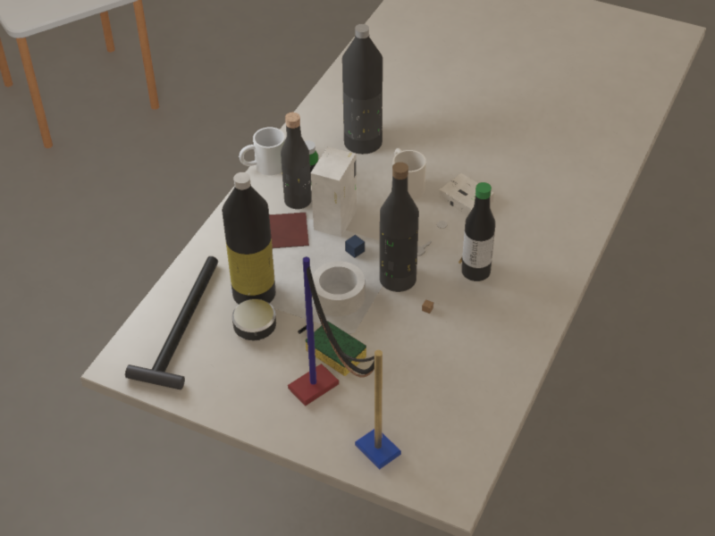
Give me the depth of the point at (x=155, y=382). I need it in metres.
Answer:
2.23
How far into the scene is the bottle at (x=362, y=94), counting from the camera? I need it in metres.
Answer:
2.58
Depth ordering question: the point at (x=87, y=406) in front of the block at (x=355, y=246) relative to the camera? Yes or no?
Answer:
No
